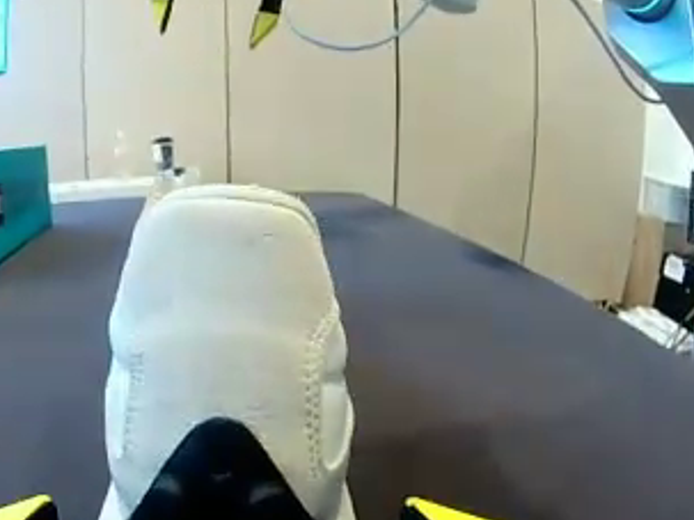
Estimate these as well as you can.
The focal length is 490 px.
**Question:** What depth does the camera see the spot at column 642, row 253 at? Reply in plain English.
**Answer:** Close to 2.7 m.

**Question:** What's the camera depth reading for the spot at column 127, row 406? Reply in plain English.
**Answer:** About 0.1 m.

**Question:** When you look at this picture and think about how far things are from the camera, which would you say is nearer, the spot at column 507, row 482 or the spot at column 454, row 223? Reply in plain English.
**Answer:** The spot at column 507, row 482.

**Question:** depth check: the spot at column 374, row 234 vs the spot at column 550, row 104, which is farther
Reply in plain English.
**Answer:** That's the spot at column 550, row 104.

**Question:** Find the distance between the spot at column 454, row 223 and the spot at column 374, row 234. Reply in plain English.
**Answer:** Roughly 1.9 m.

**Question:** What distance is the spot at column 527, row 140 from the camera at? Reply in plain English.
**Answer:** Somewhere near 2.5 m.

